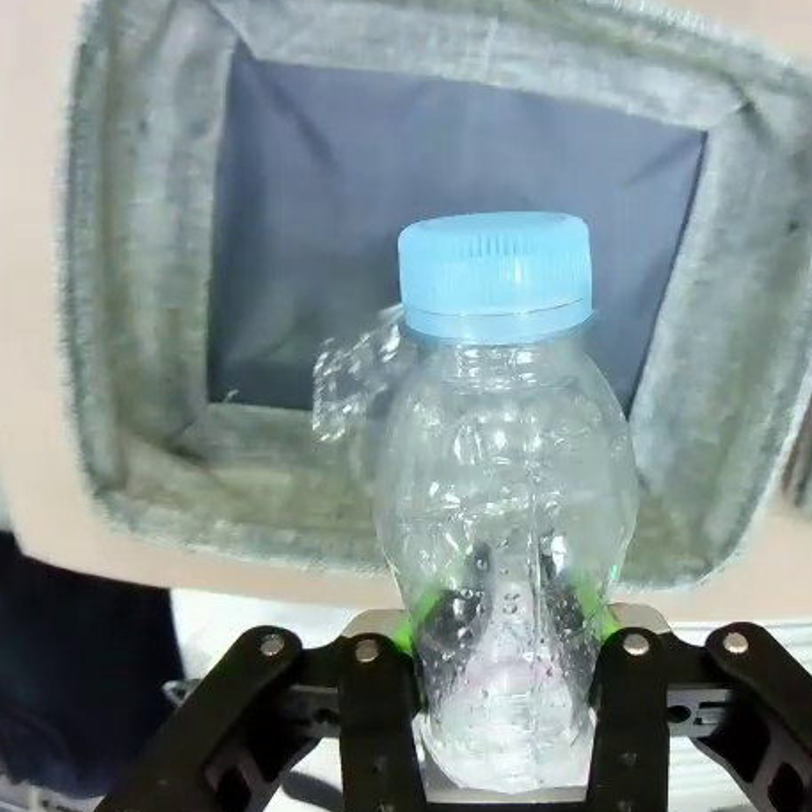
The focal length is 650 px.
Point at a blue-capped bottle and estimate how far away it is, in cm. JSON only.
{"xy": [505, 484], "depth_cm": 9.9}
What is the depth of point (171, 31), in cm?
20.5
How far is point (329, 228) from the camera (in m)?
0.27
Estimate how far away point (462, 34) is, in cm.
22.9
